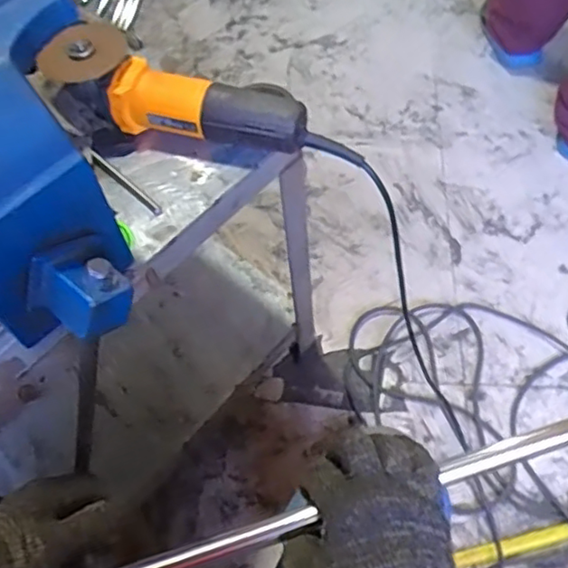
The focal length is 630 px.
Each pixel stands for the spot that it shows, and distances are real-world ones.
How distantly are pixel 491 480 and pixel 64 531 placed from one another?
0.68m

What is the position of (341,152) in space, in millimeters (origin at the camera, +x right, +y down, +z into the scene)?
(59, -135, 636)

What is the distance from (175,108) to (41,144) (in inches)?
8.69

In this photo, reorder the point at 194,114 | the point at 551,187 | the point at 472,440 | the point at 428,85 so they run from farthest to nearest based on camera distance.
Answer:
the point at 428,85, the point at 551,187, the point at 472,440, the point at 194,114

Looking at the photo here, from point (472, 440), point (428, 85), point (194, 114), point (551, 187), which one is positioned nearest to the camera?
point (194, 114)

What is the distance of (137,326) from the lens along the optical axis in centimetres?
98.6

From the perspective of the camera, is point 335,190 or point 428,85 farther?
point 428,85

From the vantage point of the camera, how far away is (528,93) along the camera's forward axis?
4.380 ft

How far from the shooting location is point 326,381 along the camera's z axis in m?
1.07

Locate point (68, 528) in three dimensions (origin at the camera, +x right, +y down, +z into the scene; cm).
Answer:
(-16.4, 18.5, 48.8)

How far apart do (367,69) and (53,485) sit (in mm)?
1155

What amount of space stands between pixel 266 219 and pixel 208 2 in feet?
2.05

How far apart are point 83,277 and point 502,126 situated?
1108 mm

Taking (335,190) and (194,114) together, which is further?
(335,190)

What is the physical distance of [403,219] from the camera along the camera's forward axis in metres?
1.22

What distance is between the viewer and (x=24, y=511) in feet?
1.58

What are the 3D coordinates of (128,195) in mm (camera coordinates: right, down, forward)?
(-157, -89, 630)

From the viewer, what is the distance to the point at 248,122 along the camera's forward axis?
607mm

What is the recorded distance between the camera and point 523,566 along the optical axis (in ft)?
2.96

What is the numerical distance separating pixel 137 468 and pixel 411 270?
0.59 meters

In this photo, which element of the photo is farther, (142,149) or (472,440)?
(472,440)

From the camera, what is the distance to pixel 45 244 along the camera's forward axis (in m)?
0.44

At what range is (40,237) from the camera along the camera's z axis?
433mm
